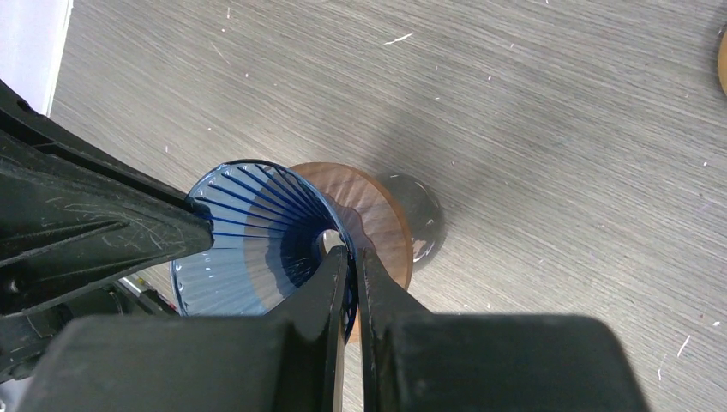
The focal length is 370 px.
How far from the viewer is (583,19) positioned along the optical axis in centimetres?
26.0

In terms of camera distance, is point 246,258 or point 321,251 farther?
point 321,251

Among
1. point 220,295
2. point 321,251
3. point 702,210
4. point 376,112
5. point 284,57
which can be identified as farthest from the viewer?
point 284,57

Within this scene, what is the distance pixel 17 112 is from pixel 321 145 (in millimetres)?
237

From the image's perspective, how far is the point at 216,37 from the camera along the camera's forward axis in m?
0.385

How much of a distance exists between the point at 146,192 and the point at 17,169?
42mm

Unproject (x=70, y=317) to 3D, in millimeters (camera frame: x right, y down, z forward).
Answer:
(-328, 121, 417)

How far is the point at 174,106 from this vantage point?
41.7cm

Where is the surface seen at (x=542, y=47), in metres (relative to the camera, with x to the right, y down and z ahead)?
(0.135, -0.120, 0.272)

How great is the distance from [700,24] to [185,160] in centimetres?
45.8

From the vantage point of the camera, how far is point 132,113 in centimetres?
44.4

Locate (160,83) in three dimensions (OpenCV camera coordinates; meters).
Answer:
(-0.227, -0.145, 0.421)

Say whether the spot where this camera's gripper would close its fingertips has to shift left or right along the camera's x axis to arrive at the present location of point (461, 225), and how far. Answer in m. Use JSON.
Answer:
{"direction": "right", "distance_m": 0.088}

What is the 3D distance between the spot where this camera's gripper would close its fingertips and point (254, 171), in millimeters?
55

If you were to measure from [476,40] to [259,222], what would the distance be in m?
0.224

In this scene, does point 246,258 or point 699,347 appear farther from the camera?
point 699,347

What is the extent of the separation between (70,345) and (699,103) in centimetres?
33.4

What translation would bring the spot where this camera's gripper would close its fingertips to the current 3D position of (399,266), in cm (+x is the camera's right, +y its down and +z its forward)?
(2.2, 0.9, 3.1)

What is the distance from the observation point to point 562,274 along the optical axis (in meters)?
0.282

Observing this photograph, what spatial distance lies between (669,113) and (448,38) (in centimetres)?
16.3

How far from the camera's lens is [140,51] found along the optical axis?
429 millimetres

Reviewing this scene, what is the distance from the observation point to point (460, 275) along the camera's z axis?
31.3 cm

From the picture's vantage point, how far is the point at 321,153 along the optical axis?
0.351 meters

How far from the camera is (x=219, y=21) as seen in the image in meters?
0.381

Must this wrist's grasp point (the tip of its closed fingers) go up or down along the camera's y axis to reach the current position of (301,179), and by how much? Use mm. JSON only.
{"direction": "up", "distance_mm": 31}

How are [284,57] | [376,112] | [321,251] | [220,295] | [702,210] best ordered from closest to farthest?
1. [220,295]
2. [321,251]
3. [702,210]
4. [376,112]
5. [284,57]

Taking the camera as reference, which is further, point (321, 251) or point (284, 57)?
point (284, 57)
